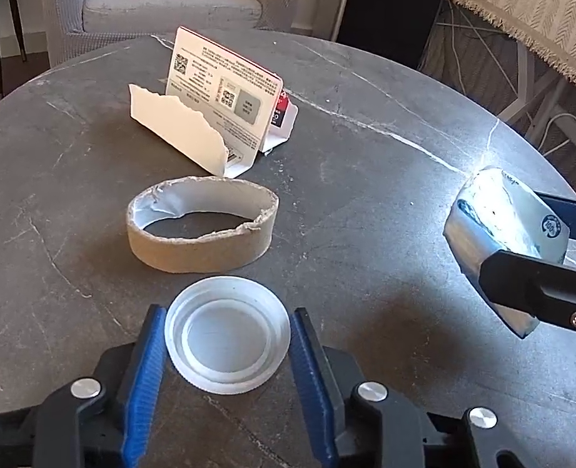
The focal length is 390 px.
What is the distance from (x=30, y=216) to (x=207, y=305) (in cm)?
9.5

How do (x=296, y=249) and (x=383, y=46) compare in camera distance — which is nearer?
(x=296, y=249)

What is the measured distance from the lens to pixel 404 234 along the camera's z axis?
19.1cm

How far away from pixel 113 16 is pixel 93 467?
0.990m

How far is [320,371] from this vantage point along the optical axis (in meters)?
0.090

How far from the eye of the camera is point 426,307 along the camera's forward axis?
0.165 metres

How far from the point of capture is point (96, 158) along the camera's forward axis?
17.8cm

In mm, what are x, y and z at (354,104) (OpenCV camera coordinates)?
(51, -95, 273)

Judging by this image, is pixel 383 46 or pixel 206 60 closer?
pixel 206 60

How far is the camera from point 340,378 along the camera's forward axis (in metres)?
0.089

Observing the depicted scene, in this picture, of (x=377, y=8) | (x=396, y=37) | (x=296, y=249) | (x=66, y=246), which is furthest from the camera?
(x=396, y=37)

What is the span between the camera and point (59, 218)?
149mm

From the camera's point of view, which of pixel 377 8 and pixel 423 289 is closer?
pixel 423 289

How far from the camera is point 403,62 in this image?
1.558m

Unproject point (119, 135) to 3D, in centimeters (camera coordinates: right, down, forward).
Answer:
(-9.2, -5.5, 19.3)

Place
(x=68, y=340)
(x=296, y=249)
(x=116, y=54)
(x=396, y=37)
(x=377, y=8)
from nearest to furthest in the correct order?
(x=68, y=340)
(x=296, y=249)
(x=116, y=54)
(x=377, y=8)
(x=396, y=37)

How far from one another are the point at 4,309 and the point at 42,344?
0.076 feet

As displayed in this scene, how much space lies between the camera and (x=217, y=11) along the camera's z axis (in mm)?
869

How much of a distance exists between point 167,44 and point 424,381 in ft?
0.994

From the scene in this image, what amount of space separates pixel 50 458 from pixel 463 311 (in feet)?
0.563

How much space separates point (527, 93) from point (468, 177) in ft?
3.378

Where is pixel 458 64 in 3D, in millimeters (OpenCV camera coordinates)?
(757, -703, 1418)

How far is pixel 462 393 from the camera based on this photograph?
0.139 m
